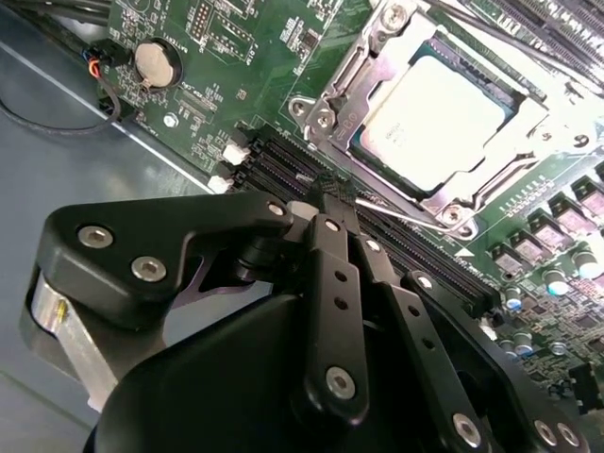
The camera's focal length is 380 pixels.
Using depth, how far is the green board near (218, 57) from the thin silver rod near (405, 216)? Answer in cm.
Best guess: 11.1 centimetres.
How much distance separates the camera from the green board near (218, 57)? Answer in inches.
I'd say 6.5 inches.
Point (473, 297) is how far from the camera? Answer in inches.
7.3 inches.
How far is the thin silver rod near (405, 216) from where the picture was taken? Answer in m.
I'd estimate 0.175 metres.
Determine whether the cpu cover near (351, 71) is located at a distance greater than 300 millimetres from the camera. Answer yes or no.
No
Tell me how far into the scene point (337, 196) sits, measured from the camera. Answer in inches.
5.8 inches.
